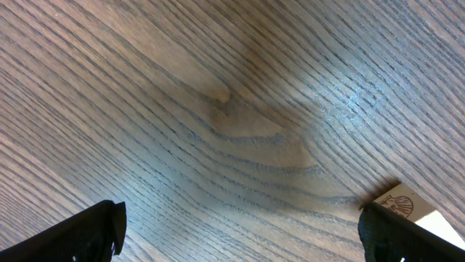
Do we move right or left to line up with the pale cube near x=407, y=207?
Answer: right
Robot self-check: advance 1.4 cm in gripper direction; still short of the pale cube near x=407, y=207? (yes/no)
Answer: yes
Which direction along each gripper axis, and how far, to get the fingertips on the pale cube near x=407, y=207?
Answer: 9.7 cm to the right, 2.2 cm down, 2.7 cm forward
